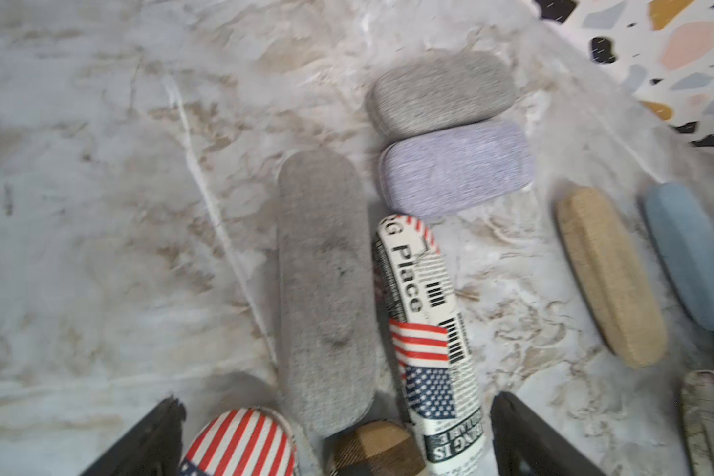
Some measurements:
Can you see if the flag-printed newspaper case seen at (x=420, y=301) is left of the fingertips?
nope

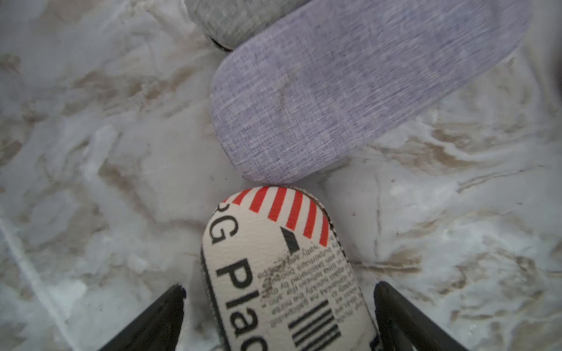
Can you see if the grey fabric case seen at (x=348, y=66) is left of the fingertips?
nope

